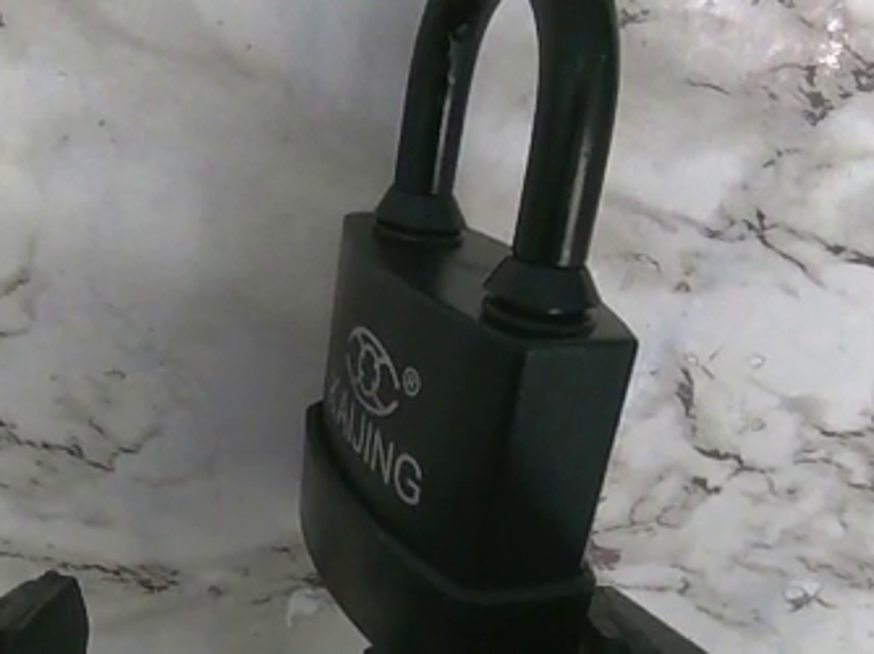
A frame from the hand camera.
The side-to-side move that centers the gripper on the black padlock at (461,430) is 17 mm to the right.
